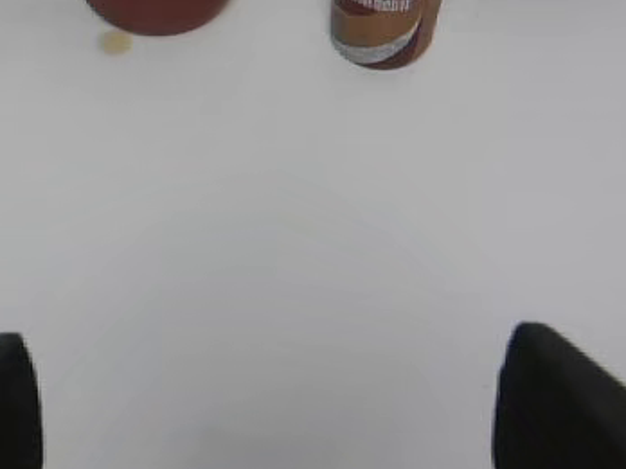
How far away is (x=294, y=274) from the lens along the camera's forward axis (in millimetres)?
397

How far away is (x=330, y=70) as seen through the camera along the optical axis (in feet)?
1.526

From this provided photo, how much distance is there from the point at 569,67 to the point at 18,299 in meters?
0.302

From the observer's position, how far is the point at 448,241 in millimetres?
410

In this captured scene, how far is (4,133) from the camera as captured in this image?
1.426ft

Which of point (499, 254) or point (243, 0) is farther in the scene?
point (243, 0)

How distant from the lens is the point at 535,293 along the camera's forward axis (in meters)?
0.396

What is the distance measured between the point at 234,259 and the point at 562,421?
30.7 centimetres

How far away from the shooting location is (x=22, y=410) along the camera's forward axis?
0.361 feet

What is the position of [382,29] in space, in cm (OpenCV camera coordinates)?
(3.4, -10.2, 43.9)

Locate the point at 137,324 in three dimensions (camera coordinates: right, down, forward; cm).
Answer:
(-7.6, 3.9, 38.1)

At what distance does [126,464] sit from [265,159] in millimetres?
161

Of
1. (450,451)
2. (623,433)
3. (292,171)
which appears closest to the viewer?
(623,433)

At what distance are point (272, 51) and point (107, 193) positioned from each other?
12.3cm

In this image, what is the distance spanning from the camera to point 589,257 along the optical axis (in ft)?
1.337

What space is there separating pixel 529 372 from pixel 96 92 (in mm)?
379

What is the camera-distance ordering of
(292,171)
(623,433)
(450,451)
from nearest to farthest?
1. (623,433)
2. (450,451)
3. (292,171)

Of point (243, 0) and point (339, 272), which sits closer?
point (339, 272)

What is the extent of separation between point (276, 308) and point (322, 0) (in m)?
0.197

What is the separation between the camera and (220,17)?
0.484 meters

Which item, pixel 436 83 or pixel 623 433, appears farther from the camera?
pixel 436 83

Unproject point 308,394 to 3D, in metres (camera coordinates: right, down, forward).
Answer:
(-0.002, 0.066, 0.367)

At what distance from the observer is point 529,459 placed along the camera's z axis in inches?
4.31
